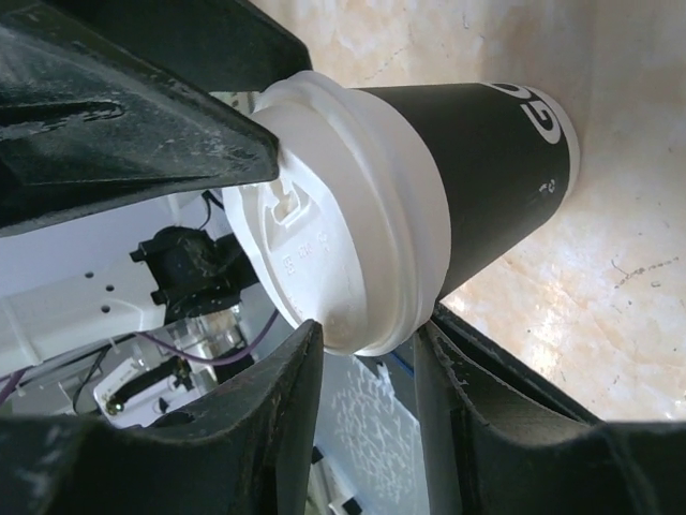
By my estimate, point (653, 114) is 6.0 inches from the camera.
The range from the camera to the white dome lid at (323, 225) is 4.7 inches.
Point (392, 262) and the white dome lid at (323, 225) are 0.8 inches apart.
When point (378, 62) and point (593, 322) are compared by camera distance, the farther is point (378, 62).
By my estimate, point (669, 388) is 7.4 inches from the camera.
The camera sees point (423, 418) at a depth of 4.8 inches.
Of point (573, 104) and point (392, 262), the camera is closer to point (392, 262).
